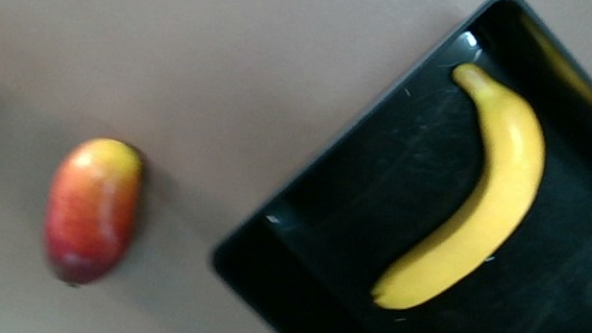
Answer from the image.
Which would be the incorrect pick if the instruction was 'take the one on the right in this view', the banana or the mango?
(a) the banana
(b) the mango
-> b
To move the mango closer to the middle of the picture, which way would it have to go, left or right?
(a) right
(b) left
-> a
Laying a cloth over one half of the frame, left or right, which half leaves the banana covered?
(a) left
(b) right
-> b
